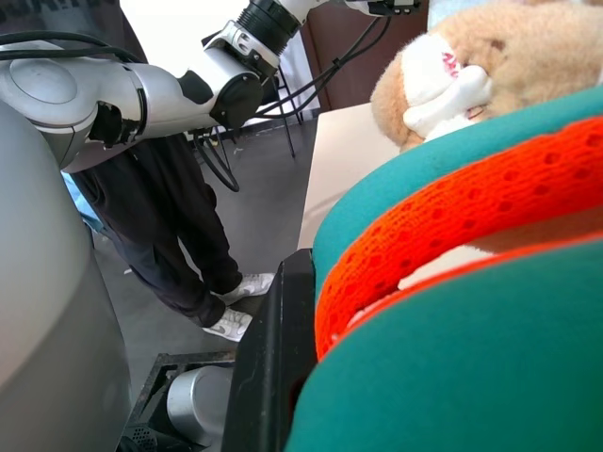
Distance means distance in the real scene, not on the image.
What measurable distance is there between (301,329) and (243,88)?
33.6 centimetres

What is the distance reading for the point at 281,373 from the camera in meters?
0.065

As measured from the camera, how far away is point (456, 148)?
6.5 cm

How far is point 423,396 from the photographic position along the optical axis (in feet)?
0.164

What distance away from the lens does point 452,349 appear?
0.051 metres

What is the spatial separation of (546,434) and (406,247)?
1.23 inches

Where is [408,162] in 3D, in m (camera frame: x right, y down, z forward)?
(0.021, -0.012, 0.070)

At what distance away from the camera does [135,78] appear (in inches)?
12.38

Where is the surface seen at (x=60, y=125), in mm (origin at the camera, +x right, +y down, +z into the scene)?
(-166, -70, 259)

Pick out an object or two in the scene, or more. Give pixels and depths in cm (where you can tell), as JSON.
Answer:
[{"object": "backpack strap", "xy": [452, 198], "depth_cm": 6.2}, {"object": "person", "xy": [184, 227]}]

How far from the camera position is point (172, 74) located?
1.143 ft

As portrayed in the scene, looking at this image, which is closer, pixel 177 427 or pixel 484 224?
pixel 484 224

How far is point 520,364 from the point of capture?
0.048m

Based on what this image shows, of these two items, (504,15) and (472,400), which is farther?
(504,15)

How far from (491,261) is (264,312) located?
0.135 ft

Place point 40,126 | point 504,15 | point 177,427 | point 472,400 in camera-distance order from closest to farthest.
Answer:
point 472,400 → point 504,15 → point 40,126 → point 177,427

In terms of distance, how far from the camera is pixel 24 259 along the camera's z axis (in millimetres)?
213

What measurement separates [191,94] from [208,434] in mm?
332
